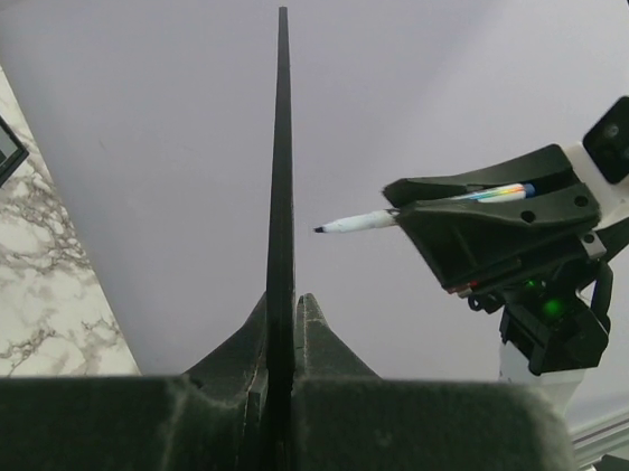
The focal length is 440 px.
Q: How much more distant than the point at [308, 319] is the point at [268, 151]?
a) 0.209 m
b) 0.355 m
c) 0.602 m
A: c
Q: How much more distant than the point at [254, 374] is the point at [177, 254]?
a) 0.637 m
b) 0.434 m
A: a
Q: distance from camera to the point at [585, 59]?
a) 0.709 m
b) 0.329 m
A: a
